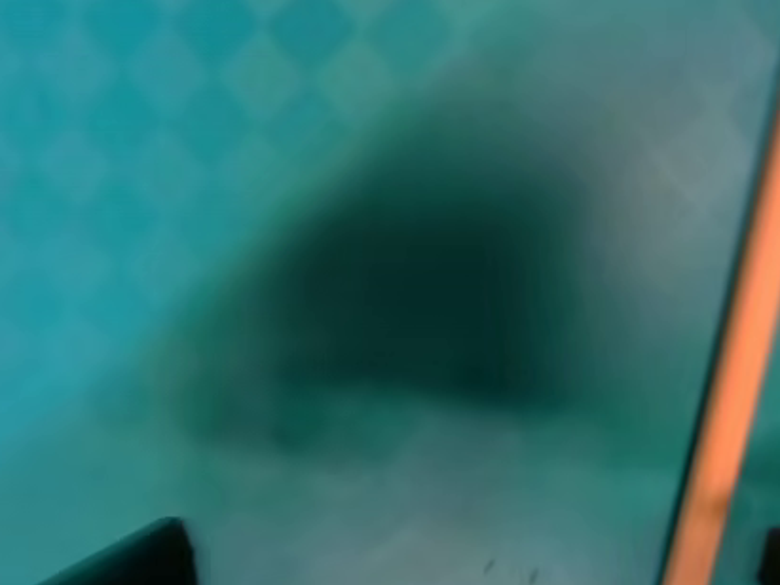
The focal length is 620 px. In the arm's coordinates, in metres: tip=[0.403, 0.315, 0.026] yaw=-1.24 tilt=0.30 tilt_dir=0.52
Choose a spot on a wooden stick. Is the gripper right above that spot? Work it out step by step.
Wooden stick: at (777, 215)
Where the gripper would land: (484, 493)
Gap right in the image ≈ 0.050 m
Gap up in the image ≈ 0.053 m
Image right, in the arm's axes = (cos(yaw), sin(yaw)) = (cos(-1.24), sin(-1.24)) = (0.325, -0.946)
Image up, in the arm's axes = (-sin(yaw), cos(yaw)) = (0.946, 0.325)
Move = gap right × image right + gap up × image up = 0.050 × (0.325, -0.946) + 0.053 × (0.946, 0.325) = (0.066, -0.030) m
Target = tip + move = (0.403, 0.315) + (0.066, -0.030) = (0.469, 0.285) m
Length of the move = √(0.066² + (-0.030)²) = 0.072 m
Lined up (within 0.02 m)? 0.072 ≥ 0.02, so no
